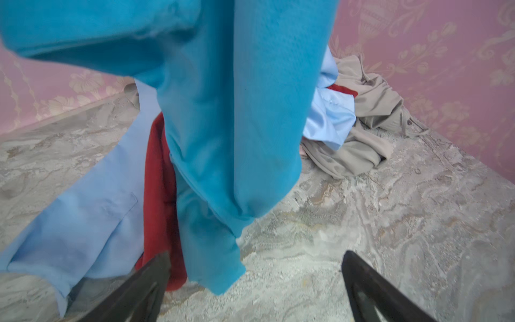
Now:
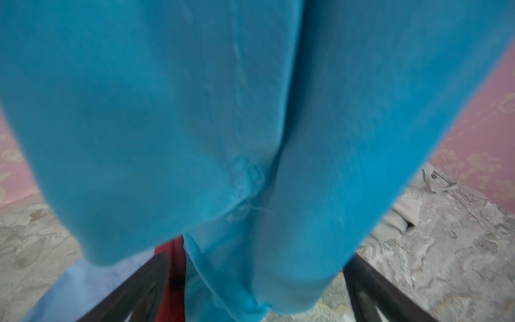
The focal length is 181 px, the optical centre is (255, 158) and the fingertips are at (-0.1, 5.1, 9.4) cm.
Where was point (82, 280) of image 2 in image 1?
[75, 204]
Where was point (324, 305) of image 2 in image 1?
[302, 224]
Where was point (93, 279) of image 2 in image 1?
[86, 204]
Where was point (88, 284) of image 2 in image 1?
[81, 207]
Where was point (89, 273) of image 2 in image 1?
[81, 198]
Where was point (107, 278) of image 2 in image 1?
[101, 203]
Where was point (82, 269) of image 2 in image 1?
[73, 196]
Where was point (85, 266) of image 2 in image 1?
[76, 193]
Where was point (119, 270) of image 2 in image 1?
[112, 197]
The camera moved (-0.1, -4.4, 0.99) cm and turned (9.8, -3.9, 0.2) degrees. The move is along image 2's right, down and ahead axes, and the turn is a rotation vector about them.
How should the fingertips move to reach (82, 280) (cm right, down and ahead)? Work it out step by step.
Same point in image 1: (75, 204)
Lens distortion: small, but non-square pixels can throw off triangulation
Depth by eye ~ 21.6 cm
Right of the camera ~ -20.7 cm
Down from the camera ~ 13.7 cm
Offset = (right, down, depth) - fingertips = (-20.7, 13.7, 21.6) - (-0.1, 5.1, 9.4) = (-20.6, 8.6, 12.2) cm
Between the fingers? no
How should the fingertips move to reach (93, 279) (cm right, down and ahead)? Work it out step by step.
Same point in image 1: (86, 204)
Lens distortion: small, but non-square pixels can throw off triangulation
Depth by eye ~ 22.0 cm
Right of the camera ~ -19.8 cm
Down from the camera ~ 13.8 cm
Offset = (right, down, depth) - fingertips = (-19.8, 13.8, 22.0) - (-0.1, 5.1, 9.4) = (-19.7, 8.7, 12.6) cm
Between the fingers? no
